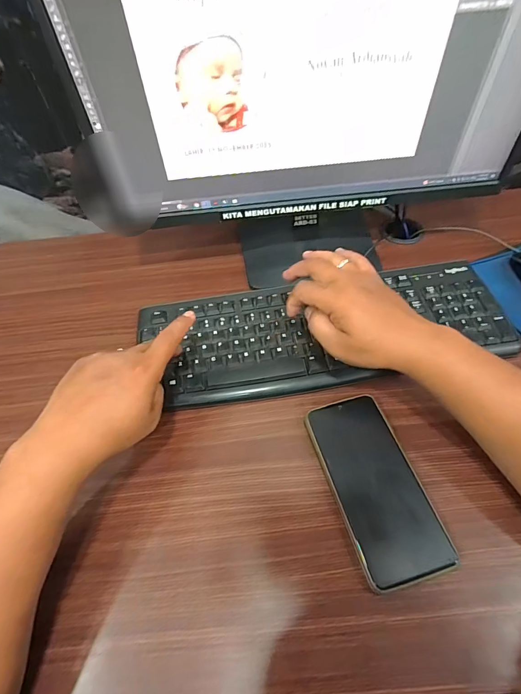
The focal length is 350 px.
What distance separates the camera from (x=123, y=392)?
28.4cm

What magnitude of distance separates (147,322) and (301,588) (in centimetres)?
33.1

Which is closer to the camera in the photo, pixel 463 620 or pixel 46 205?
pixel 463 620

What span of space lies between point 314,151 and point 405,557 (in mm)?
423

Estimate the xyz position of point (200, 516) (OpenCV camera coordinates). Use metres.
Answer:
(-0.056, 0.158, 0.319)

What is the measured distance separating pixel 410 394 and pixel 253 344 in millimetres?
184

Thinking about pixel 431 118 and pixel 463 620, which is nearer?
pixel 463 620

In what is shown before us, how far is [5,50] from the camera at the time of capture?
0.424m

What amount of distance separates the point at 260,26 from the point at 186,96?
0.090 m

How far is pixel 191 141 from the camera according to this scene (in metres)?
0.392

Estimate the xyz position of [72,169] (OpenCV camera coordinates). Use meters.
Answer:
(-0.285, -0.268, 0.536)

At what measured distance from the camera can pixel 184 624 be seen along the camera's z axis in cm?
27.1

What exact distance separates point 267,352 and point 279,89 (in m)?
0.273

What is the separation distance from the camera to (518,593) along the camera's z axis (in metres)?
0.269

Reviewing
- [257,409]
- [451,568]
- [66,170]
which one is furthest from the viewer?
[66,170]

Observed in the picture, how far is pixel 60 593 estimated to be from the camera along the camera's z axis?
291mm

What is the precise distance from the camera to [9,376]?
42.8 centimetres

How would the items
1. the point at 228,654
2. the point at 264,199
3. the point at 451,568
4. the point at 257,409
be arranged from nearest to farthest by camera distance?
1. the point at 228,654
2. the point at 451,568
3. the point at 257,409
4. the point at 264,199

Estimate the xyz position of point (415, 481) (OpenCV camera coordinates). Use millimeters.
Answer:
(141, 123, 317)

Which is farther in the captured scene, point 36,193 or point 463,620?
point 36,193

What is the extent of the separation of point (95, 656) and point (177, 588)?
0.074 m

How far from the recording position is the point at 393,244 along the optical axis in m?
0.529

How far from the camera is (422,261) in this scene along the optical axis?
1.723ft
